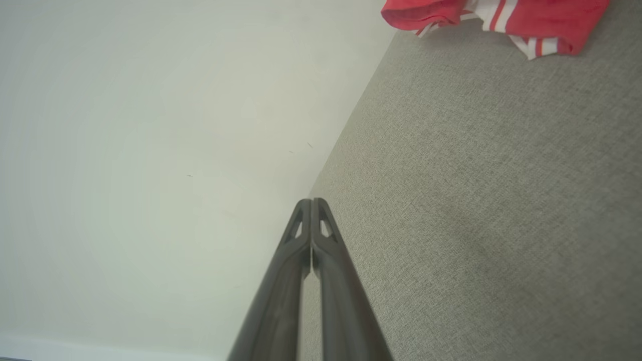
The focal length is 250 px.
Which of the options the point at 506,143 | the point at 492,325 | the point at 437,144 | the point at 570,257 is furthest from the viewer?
the point at 437,144

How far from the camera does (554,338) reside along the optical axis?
4.46 inches

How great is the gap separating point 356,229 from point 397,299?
4.05 inches

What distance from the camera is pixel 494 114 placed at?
0.179m

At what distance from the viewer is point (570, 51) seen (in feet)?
0.461

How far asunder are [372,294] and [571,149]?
182 millimetres

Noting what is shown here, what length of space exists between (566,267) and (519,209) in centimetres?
3.9

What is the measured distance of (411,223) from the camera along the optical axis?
219mm

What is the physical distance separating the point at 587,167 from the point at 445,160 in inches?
3.73

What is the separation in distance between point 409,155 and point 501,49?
0.364 ft

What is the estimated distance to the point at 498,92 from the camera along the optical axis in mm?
181

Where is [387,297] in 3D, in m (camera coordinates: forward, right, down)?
(0.215, 0.060, 0.087)

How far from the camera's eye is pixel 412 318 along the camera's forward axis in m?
0.188

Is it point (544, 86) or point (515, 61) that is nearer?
point (544, 86)

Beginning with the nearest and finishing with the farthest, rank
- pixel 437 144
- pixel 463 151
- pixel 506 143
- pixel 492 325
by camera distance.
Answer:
pixel 492 325 → pixel 506 143 → pixel 463 151 → pixel 437 144

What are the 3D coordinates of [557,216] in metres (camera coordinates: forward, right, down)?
(0.126, 0.128, 0.009)

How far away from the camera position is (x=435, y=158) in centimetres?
21.7

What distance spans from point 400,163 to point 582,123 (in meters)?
0.143

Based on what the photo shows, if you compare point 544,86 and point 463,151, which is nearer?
point 544,86

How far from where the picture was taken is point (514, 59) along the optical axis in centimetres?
17.6

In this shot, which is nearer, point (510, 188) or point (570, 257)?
point (570, 257)

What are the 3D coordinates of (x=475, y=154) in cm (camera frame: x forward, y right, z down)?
(18.2, 11.7, -3.4)

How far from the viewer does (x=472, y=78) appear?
0.208 m
